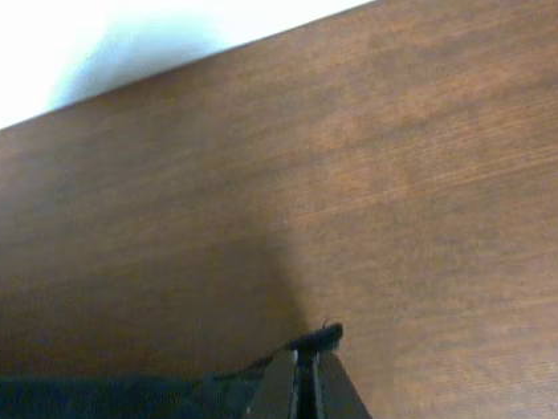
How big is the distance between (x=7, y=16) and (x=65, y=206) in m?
0.133

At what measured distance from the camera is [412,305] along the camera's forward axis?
238 mm

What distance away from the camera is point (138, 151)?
1.085 feet

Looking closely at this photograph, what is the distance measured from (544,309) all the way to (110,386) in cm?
24.6

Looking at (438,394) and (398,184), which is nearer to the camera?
(438,394)

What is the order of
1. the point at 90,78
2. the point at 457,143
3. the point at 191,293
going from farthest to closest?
1. the point at 90,78
2. the point at 191,293
3. the point at 457,143

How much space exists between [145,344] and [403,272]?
0.173 meters

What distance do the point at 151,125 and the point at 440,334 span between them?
0.250 meters

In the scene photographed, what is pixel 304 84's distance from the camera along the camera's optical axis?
0.301 metres

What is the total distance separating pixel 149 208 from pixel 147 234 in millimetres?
18

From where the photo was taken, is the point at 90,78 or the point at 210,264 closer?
the point at 210,264

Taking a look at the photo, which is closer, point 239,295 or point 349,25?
point 239,295

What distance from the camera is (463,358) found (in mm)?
223

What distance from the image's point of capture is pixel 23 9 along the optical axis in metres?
0.274

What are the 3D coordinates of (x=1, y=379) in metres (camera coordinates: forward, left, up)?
(0.283, 0.177, -0.110)

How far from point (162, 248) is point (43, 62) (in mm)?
160

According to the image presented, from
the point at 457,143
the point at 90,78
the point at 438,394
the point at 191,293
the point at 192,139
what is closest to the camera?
the point at 438,394

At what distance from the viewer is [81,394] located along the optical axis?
25.1cm

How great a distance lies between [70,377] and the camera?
298mm

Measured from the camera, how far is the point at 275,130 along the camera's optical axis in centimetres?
29.8

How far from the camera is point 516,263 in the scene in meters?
0.227

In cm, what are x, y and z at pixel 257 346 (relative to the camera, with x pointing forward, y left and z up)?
(26.2, 1.2, -8.4)

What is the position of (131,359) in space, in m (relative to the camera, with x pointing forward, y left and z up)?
(0.286, 0.096, -0.099)
